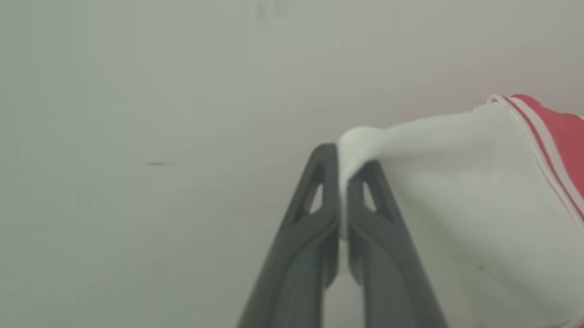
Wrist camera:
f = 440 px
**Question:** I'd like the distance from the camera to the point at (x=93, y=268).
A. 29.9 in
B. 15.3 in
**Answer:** B.

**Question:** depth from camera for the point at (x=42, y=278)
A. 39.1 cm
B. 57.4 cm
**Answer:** A.

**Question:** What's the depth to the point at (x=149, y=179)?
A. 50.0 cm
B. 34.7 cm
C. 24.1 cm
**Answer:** B.

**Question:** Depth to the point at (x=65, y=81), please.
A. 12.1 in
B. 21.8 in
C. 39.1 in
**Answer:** A.

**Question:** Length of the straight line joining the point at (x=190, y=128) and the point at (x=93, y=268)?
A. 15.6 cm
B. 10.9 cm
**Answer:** A.

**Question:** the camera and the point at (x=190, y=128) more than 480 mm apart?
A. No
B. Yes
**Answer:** A.

